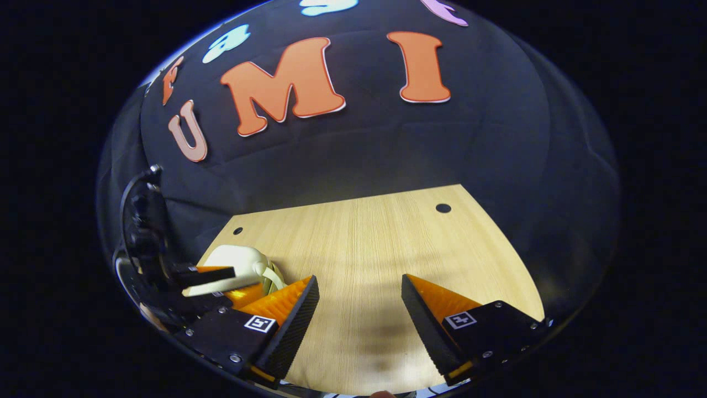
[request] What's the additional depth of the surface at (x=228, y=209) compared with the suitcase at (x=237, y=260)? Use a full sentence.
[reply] The depth gap between the suitcase at (x=237, y=260) and the farther surface at (x=228, y=209) is 15.5 inches.
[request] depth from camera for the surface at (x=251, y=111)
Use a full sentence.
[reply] The surface at (x=251, y=111) sits 16.7 inches from the camera.
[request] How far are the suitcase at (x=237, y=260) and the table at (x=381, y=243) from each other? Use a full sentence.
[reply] The table at (x=381, y=243) lies at a distance from the suitcase at (x=237, y=260) of about 14.2 inches.
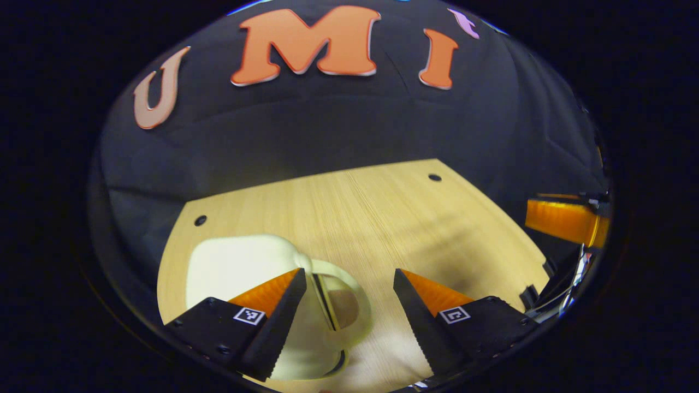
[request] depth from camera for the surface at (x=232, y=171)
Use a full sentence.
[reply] The surface at (x=232, y=171) sits 19.6 inches from the camera.
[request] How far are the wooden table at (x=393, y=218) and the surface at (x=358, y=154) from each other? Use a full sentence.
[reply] The surface at (x=358, y=154) lies at a distance from the wooden table at (x=393, y=218) of about 11.5 inches.
